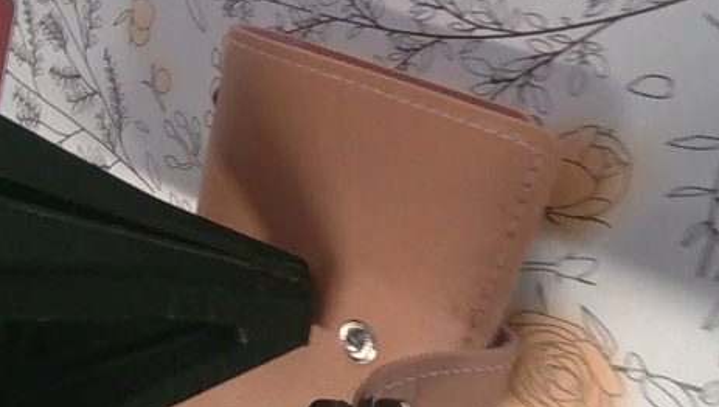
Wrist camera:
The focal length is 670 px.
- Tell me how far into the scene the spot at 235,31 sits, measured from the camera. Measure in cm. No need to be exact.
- 14 centimeters
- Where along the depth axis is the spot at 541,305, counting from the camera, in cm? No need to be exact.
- 13 centimeters
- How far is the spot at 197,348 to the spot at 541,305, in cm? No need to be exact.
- 7 centimeters
